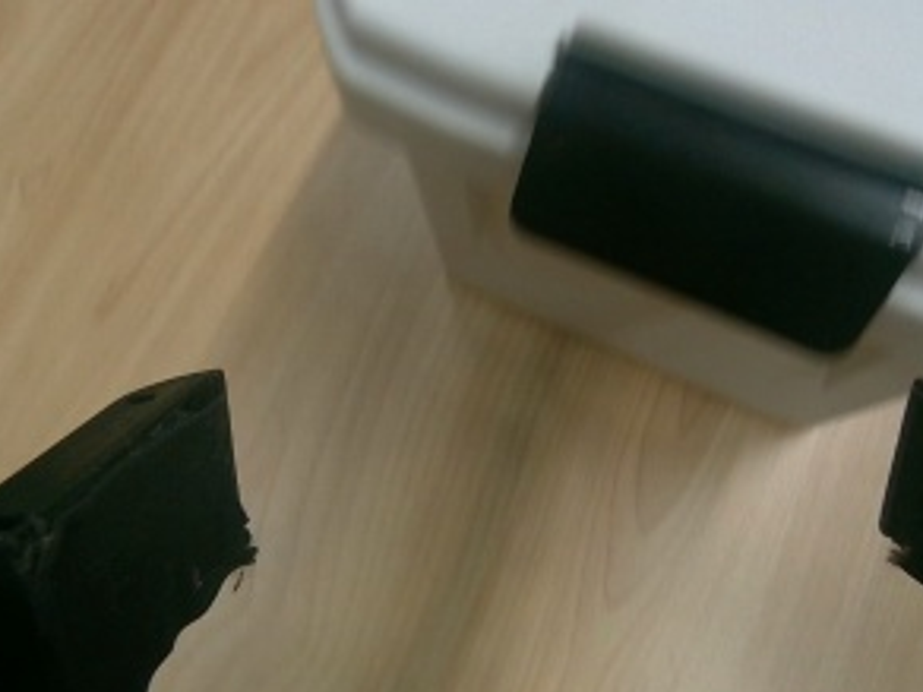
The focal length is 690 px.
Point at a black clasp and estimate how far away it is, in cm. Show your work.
Position in the image: (728, 216)
Edge pixels: (534, 126), (904, 267)
Span in pixels = √((904 - 534)² + (267 - 126)²) = 396 px
True span ≈ 6.7 cm
Distance = focal length × true span / span in pixels = 690 × 6.7 / 396 = 11.7 cm
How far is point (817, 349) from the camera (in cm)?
12.4
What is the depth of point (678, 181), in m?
0.118
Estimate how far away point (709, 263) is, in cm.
12.2
